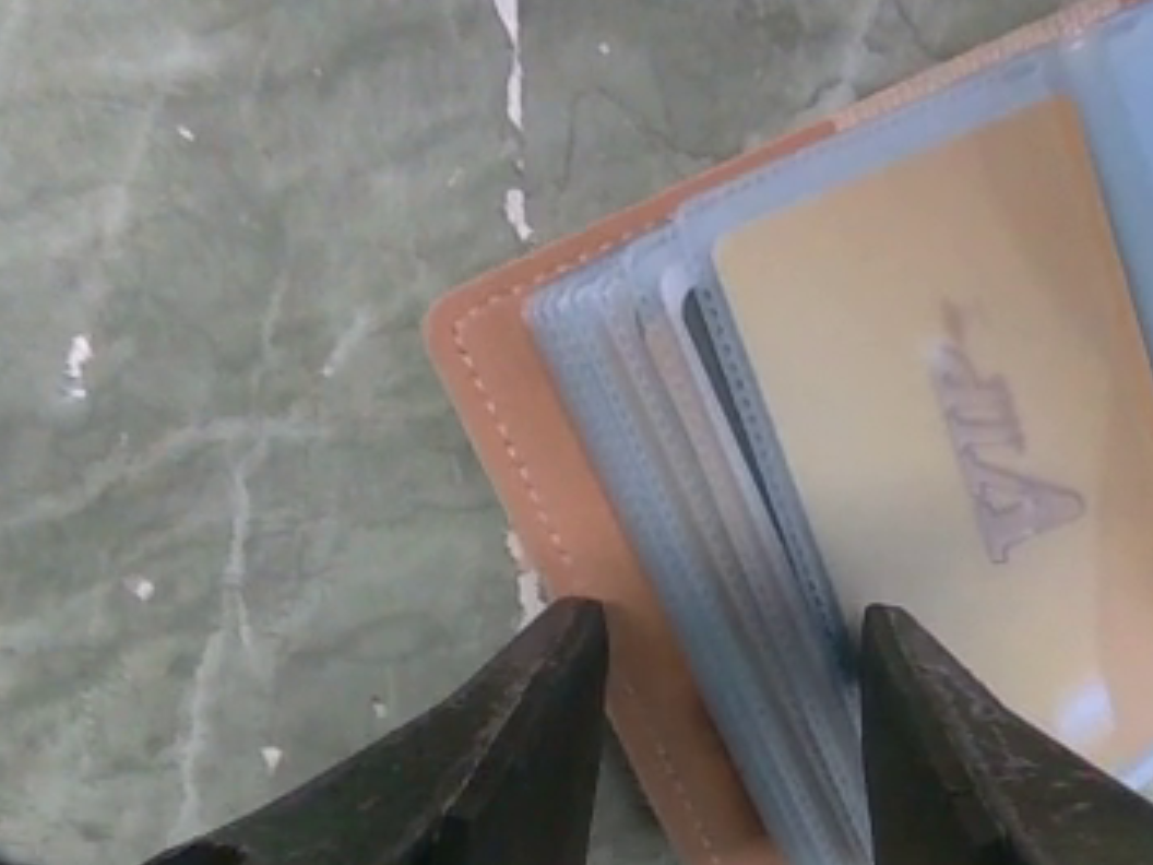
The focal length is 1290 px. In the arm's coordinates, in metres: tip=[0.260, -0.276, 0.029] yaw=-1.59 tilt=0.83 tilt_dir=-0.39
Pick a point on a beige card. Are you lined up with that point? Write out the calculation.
Beige card: pixel (935, 322)
Spot straight below the gripper: (729, 625)
Error right in the image ≈ 0.025 m
Error up in the image ≈ 0.036 m
Image right, in the arm's axes = (cos(yaw), sin(yaw)) = (cos(-1.59), sin(-1.59)) = (-0.019, -1.000)
Image up, in the arm's axes = (-sin(yaw), cos(yaw)) = (1.000, -0.019)
Move = error right * image right + error up * image up = 0.025 * (-0.019, -1.000) + 0.036 * (1.000, -0.019) = (0.036, -0.026) m
New position = tip + move = (0.260, -0.276) + (0.036, -0.026) = (0.296, -0.302) m
Distance to move = sqrt(0.036^2 + (-0.026)^2) = 0.044 m
Lined up (within 0.02 m)? 0.044 >= 0.02, so no
